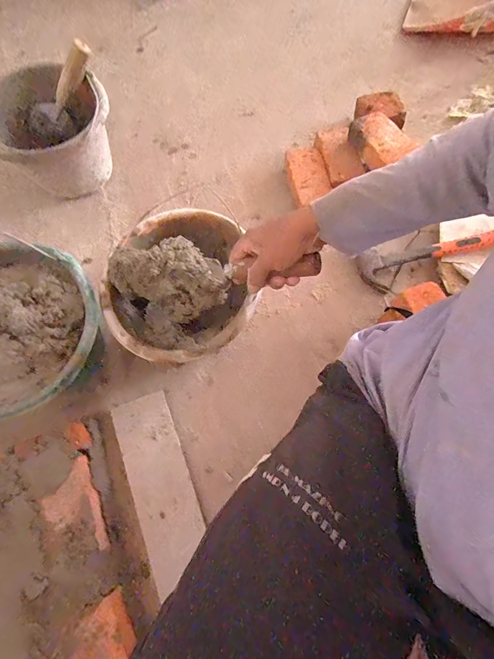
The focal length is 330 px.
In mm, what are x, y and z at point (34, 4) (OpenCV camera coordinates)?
(-535, -818, 839)

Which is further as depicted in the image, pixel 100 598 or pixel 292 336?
pixel 292 336

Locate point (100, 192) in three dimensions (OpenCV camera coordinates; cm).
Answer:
(-33.4, -31.3, 75.4)

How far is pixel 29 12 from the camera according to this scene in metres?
0.843

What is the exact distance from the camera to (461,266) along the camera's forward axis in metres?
0.662

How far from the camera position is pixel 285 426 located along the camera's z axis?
2.006 feet

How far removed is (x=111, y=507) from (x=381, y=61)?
136.1 cm

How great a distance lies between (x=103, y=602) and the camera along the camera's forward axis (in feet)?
1.542

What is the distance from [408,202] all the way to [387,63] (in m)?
0.971

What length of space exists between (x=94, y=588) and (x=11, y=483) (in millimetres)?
201

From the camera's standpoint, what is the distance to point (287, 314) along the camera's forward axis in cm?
67.4

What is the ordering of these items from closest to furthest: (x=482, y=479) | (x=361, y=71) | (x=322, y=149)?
(x=482, y=479), (x=322, y=149), (x=361, y=71)

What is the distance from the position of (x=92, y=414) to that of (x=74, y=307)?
0.671 ft

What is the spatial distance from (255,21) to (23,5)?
60.5 cm

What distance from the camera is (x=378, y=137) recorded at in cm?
69.1

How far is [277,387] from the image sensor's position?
638 mm

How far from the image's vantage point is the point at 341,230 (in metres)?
0.377

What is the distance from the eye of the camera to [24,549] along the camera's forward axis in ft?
1.559

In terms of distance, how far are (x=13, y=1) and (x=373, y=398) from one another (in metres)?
1.235

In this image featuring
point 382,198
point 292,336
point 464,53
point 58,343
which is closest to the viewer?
point 382,198

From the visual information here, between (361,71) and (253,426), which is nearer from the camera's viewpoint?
(253,426)

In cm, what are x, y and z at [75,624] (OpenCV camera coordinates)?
(-23.1, 39.8, 44.0)
